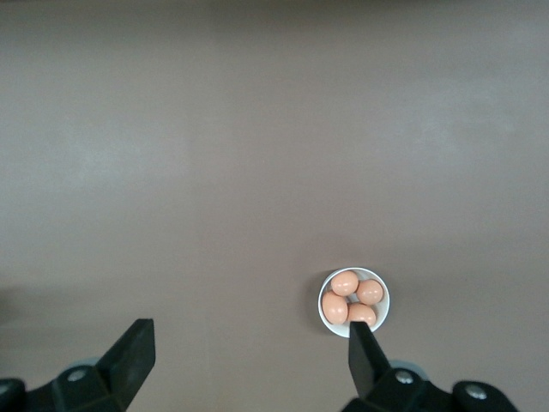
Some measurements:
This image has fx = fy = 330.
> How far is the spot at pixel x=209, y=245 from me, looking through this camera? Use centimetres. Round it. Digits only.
57
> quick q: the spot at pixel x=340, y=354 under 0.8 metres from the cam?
Yes
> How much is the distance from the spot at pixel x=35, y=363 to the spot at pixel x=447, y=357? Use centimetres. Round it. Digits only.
73
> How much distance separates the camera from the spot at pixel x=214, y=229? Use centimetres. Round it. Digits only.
57
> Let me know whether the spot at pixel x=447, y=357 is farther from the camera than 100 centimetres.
No
